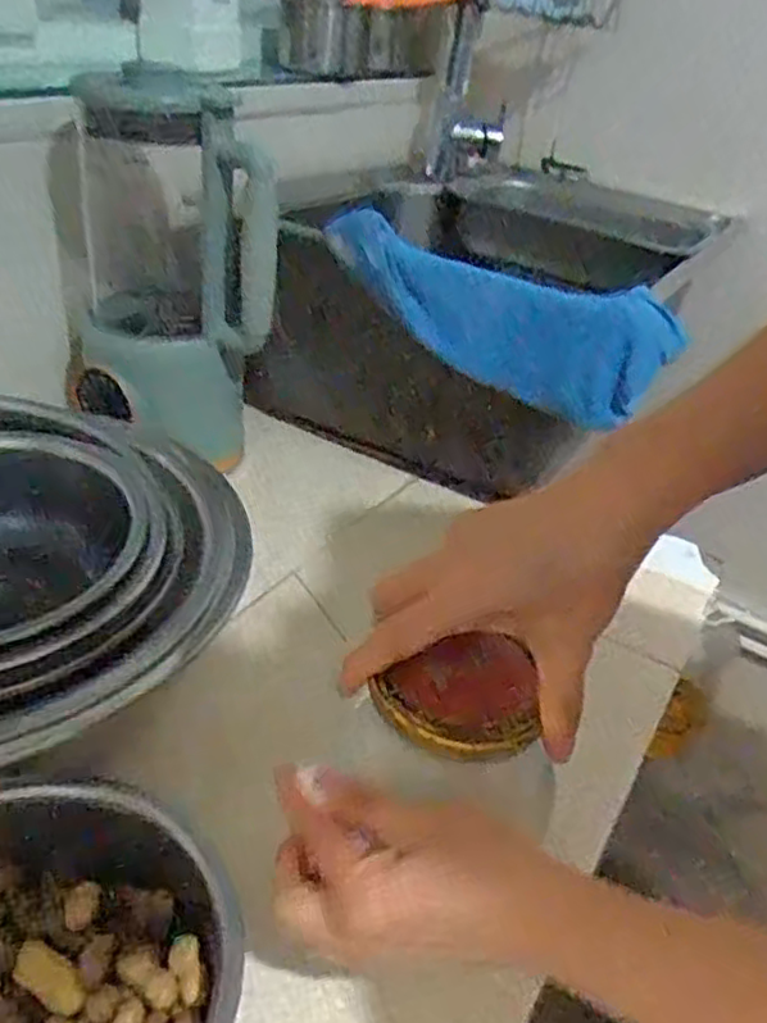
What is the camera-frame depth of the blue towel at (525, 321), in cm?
73.4
